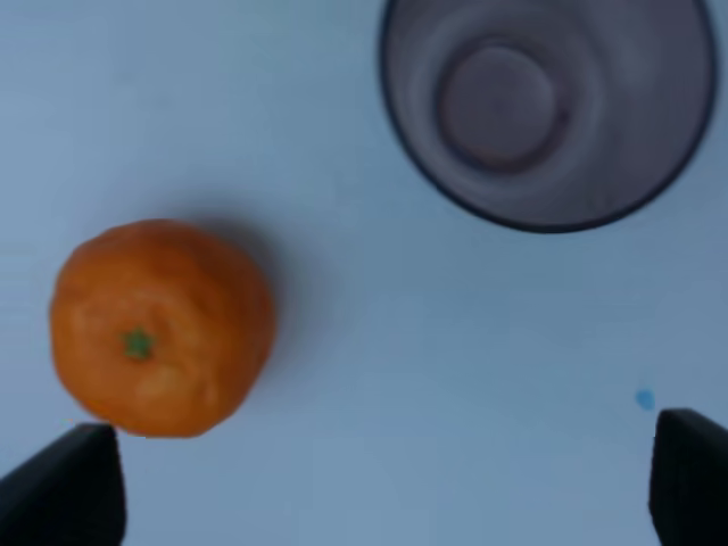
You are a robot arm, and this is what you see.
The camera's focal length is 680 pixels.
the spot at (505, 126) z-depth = 9.5 inches.
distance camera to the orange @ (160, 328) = 8.2 inches.
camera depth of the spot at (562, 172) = 9.5 inches.
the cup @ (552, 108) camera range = 9.4 inches.
